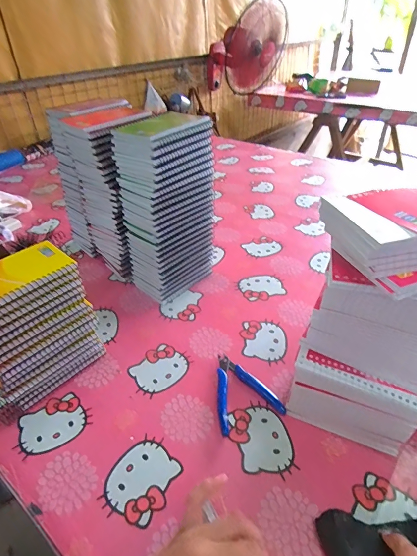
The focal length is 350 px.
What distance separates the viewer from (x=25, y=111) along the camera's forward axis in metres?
1.391

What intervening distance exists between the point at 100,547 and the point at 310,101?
221.8 cm

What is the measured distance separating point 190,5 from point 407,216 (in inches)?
79.22

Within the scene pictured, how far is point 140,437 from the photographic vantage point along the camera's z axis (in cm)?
42.7

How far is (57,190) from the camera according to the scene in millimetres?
1077

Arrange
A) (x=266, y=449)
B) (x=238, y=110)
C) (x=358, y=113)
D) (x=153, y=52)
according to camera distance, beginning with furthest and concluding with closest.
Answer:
(x=238, y=110) > (x=358, y=113) > (x=153, y=52) > (x=266, y=449)

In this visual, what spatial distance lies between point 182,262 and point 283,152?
2.855ft

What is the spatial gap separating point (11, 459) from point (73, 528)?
12.0 cm

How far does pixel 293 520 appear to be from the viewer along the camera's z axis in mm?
354

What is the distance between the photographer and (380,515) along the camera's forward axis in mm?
354

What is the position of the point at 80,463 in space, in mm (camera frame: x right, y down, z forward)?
(-150, 217, 405)

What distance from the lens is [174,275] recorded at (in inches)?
24.02

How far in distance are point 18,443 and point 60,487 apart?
0.087 m

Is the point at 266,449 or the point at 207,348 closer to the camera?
the point at 266,449

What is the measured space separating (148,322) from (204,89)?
71.68 inches

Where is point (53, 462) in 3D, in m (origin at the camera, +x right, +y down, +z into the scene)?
(-0.183, 0.217, 0.408)

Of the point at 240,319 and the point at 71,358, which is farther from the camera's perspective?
the point at 240,319

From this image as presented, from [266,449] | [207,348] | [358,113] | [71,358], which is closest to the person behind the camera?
[266,449]

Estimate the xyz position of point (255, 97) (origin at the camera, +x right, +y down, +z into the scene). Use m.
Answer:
(0.303, -1.154, 2.216)

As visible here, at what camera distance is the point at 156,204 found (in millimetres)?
510

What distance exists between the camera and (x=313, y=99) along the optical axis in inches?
78.86

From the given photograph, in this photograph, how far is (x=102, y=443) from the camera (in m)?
0.423

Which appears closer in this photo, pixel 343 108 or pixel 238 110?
pixel 343 108
